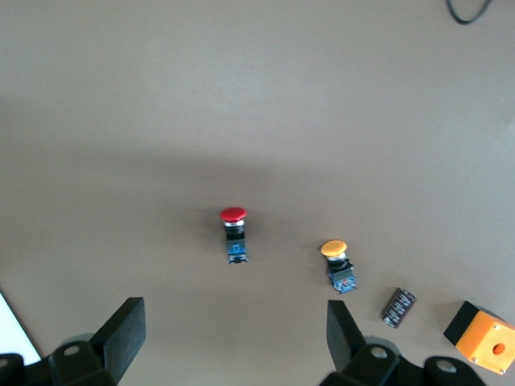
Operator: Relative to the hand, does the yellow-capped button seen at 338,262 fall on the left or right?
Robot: right
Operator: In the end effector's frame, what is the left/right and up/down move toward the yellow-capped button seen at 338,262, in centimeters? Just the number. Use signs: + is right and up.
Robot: (13.6, -8.3)
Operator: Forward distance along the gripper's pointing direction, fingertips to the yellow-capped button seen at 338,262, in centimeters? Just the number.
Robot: 31.2
